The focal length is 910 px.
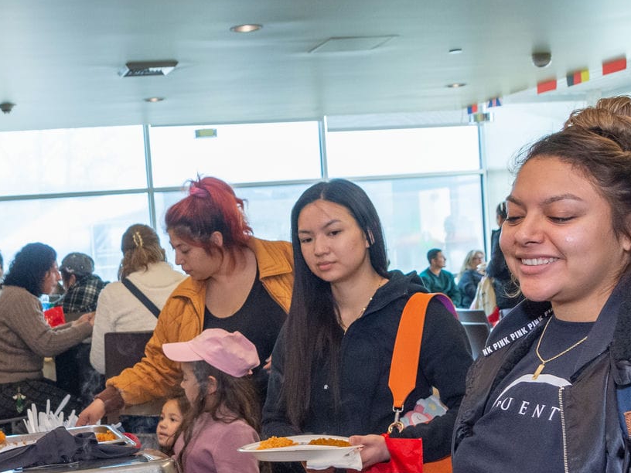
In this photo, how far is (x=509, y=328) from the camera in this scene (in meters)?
1.69

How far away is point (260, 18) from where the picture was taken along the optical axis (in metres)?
6.00

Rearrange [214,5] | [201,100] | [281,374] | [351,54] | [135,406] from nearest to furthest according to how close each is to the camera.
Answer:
[281,374]
[135,406]
[214,5]
[351,54]
[201,100]

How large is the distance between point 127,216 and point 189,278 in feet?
28.5

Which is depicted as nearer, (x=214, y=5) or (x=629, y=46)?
(x=214, y=5)

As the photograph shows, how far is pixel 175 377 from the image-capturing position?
2870 mm

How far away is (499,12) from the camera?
257 inches

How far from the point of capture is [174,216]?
9.34 ft

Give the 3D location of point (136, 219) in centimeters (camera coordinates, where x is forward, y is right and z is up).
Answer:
(1130, -224, 21)

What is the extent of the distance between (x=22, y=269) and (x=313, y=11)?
263cm

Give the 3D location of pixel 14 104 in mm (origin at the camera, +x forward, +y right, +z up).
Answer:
(8422, -2840, 1256)

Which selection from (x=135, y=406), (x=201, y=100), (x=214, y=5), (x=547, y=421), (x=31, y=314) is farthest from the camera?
(x=201, y=100)

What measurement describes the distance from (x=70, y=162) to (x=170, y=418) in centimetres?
920

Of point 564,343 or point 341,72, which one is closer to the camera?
point 564,343

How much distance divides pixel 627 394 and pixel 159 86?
24.4ft

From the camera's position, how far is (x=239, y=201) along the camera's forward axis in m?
2.88

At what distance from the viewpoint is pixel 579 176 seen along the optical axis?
1.50 meters

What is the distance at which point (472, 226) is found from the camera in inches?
528

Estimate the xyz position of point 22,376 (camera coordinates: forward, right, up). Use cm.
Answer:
(413, -138, -66)

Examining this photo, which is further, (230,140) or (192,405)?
(230,140)

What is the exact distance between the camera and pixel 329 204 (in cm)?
231

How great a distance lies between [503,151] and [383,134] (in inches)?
63.6

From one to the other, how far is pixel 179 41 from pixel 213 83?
199cm
